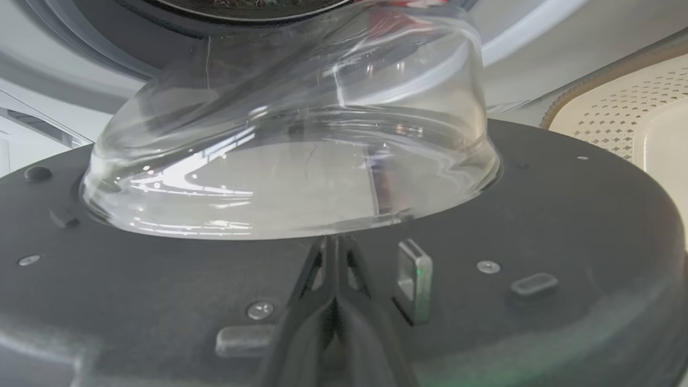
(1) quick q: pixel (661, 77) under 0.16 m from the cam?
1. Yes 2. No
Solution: 2. No
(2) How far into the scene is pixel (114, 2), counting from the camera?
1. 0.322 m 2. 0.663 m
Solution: 1. 0.322 m
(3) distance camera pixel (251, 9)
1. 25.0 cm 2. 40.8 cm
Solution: 2. 40.8 cm
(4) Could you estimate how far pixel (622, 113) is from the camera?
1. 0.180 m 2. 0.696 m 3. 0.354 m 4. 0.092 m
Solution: 3. 0.354 m
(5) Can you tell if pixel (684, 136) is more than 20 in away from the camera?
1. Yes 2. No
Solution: 2. No
